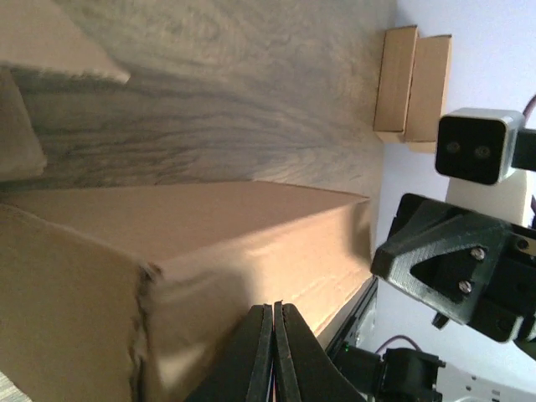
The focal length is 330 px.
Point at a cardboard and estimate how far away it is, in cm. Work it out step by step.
Position in the image: (400, 39)
Endpoints: (386, 142), (403, 27)
Size in the image = √((403 − 386)² + (142 − 27)²) = 116 px
Real size ≈ 19.7 cm
Depth = focal length × real size / size in the image = 330 × 19.7 / 116 = 56.0 cm
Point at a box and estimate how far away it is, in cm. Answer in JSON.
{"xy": [129, 284], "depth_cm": 6.6}
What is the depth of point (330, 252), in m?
0.154
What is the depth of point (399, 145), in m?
0.716
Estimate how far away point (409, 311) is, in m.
0.779
